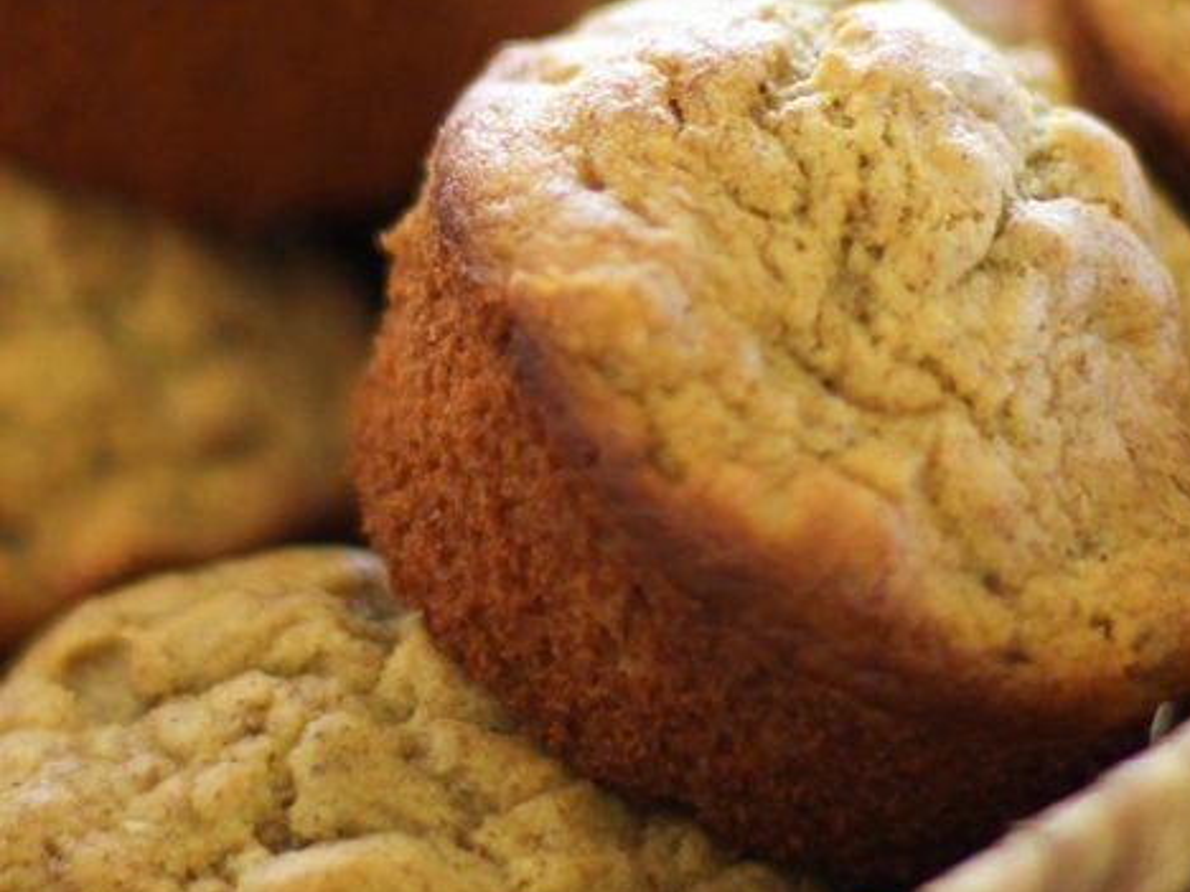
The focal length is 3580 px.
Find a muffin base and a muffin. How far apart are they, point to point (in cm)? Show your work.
Muffin base: at (662, 636), depth ~ 25.2 cm
Muffin: at (822, 418), depth ~ 25.1 cm
Difference across the image ~ 1.9 cm
Depth difference = 25.2 - 25.1 = 0.1 cm
Straight-line distance = sqrt(difference across the image**2 + depth difference**2) = sqrt(1.9**2 + 0.1**2) = 1.9 cm
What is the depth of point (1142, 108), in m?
0.288
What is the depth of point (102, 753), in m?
0.271
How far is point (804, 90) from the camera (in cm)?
26.7
